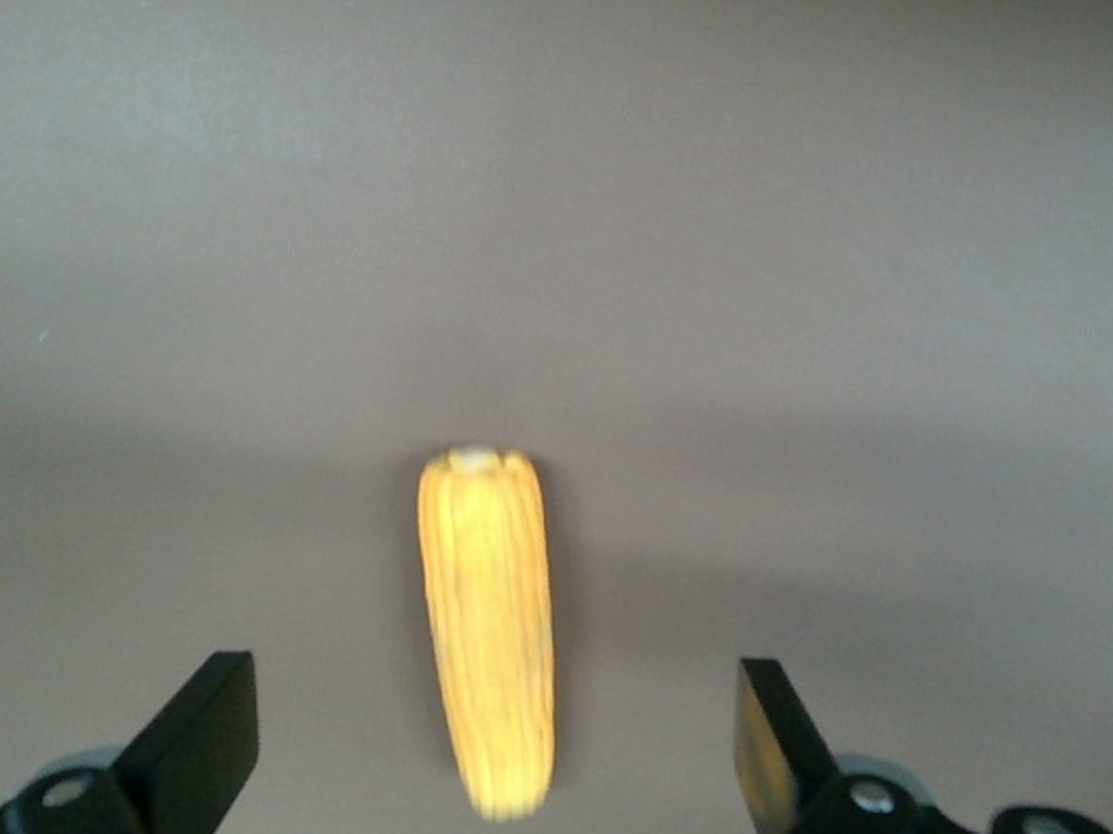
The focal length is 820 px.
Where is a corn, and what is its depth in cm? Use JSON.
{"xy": [483, 542], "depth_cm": 32.3}
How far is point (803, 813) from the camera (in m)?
0.109
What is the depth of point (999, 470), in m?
0.356
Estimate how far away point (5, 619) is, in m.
0.370
